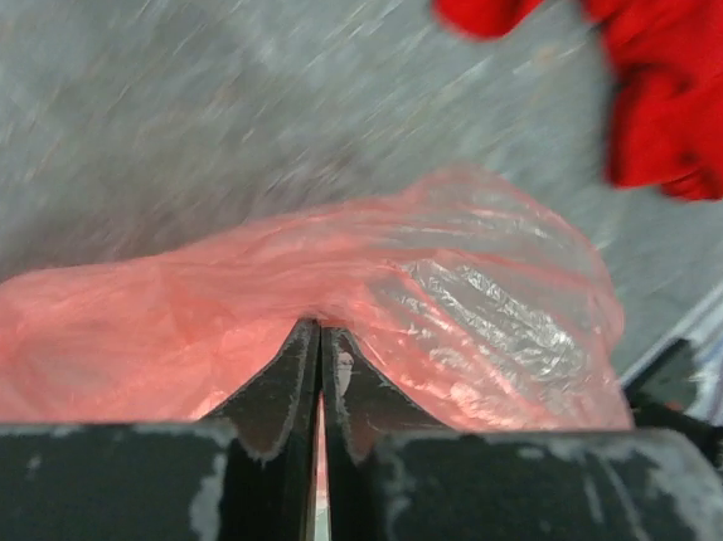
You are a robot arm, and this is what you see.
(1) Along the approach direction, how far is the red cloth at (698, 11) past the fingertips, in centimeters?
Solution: 27.7 cm.
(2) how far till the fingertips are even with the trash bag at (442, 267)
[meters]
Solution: 0.115 m.
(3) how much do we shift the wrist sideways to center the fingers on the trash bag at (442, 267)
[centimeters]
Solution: 7.0 cm to the right.
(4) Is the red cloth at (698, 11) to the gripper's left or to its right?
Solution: Right.
